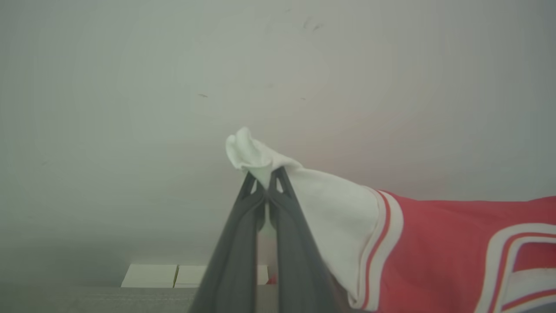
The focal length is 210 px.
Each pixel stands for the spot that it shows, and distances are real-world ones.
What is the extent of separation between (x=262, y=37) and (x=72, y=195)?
0.382 metres

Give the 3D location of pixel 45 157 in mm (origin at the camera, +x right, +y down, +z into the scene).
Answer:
(-332, 12, 289)

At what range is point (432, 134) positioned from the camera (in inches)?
11.69

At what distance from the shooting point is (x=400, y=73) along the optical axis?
254 millimetres

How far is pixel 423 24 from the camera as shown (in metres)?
0.229

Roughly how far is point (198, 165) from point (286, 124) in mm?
140

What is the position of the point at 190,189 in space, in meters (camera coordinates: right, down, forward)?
(-0.132, 0.062, 0.326)

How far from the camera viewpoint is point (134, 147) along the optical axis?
28.6 centimetres

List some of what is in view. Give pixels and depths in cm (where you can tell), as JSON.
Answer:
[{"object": "garment", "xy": [443, 244]}, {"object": "pale wall", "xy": [261, 65], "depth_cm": 24.3}]

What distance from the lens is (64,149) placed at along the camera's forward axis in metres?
0.284

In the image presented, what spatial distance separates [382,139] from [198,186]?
27.9 cm

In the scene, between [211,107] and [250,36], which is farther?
[211,107]

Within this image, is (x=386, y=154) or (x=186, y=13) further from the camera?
(x=386, y=154)

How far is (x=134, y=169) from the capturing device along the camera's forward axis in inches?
11.97

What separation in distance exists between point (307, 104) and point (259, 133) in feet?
0.239

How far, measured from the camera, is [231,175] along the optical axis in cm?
31.6

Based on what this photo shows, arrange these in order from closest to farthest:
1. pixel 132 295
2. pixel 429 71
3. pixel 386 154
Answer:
pixel 132 295 → pixel 429 71 → pixel 386 154

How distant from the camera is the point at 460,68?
0.831 feet
